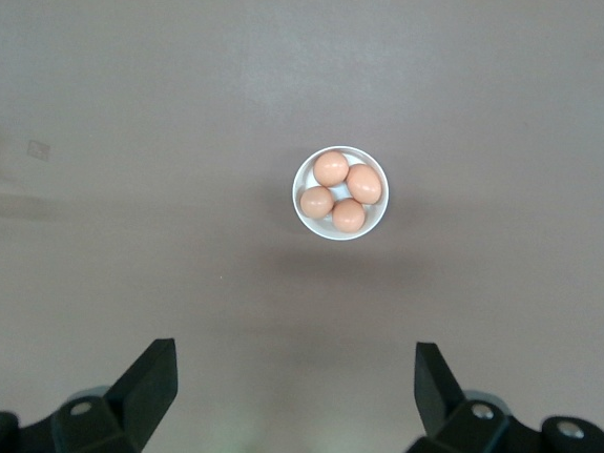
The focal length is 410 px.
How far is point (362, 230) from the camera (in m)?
0.52
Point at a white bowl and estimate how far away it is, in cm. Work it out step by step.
Location: (306, 180)
Endpoints: (292, 193), (388, 193)
Apparent size = 388 − 292 = 96 px
Actual size ≈ 12.1 cm
Distance = focal length × actual size / apparent size = 410 × 12.1 / 96 = 51.7 cm
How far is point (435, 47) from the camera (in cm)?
51.6
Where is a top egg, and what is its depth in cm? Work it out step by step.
Location: (331, 166)
Endpoints: (315, 176), (346, 160)
Apparent size = √((346 − 315)² + (176 − 160)²) = 35 px
Actual size ≈ 4.3 cm
Distance = focal length × actual size / apparent size = 410 × 4.3 / 35 = 50.4 cm
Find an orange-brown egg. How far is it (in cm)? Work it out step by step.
Location: (363, 184)
Endpoints: (364, 164), (364, 203)
Apparent size = 203 − 164 = 39 px
Actual size ≈ 4.9 cm
Distance = focal length × actual size / apparent size = 410 × 4.9 / 39 = 51.5 cm
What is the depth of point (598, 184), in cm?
54.4
